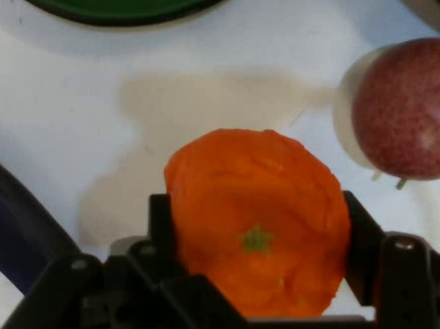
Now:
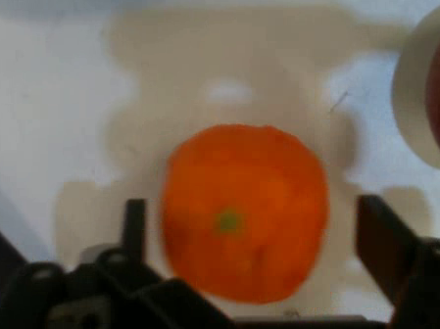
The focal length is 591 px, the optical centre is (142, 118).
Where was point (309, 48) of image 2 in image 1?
[275, 82]
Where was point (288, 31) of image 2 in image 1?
[261, 70]
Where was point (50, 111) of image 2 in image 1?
[88, 121]
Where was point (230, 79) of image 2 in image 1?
[220, 102]
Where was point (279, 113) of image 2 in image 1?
[254, 127]
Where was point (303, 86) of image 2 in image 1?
[271, 109]
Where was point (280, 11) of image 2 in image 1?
[256, 55]
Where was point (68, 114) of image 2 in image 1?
[101, 123]
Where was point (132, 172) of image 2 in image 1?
[146, 168]
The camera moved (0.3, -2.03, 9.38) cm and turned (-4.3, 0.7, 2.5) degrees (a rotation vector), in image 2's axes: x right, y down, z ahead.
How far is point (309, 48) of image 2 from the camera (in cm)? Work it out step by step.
In image 1: (275, 82)
Lens distortion: small
With the camera's turn undone = (275, 82) rotated by (4.3, -0.7, -2.5) degrees = (266, 32)
Parallax in x = 266 - 309 = -43 px
Pixels from centre = 266 - 142 = 124 px
Depth = (focal length * move right - pixels from centre * move ahead) / parallax = (591 * 0.3 - 124 * 9.38) / (-43) = (177.3 - 1163.12) / (-43) = -985.82 / (-43) = 22.9 cm
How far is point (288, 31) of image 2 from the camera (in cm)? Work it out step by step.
In image 1: (261, 70)
Lens distortion: small
With the camera's turn undone = (261, 70) rotated by (4.3, -0.7, -2.5) degrees = (251, 20)
Parallax in x = 251 - 288 = -37 px
Pixels from centre = 251 - 142 = 109 px
Depth = (focal length * move right - pixels from centre * move ahead) / parallax = (591 * 0.3 - 109 * 9.38) / (-37) = (177.3 - 1022.42) / (-37) = -845.12 / (-37) = 22.8 cm
